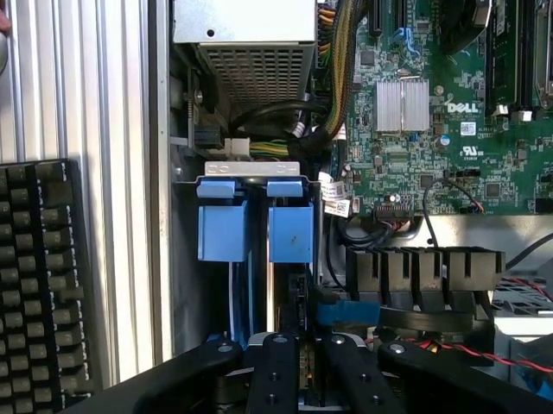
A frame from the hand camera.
[INFO] d(the ribbed desk located at (x=121, y=172), the spot at pixel (x=341, y=275)): 23 cm
[INFO] camera range to the disk located at (x=291, y=235): 16 cm
[INFO] camera depth of the black keyboard located at (x=39, y=285): 29 cm
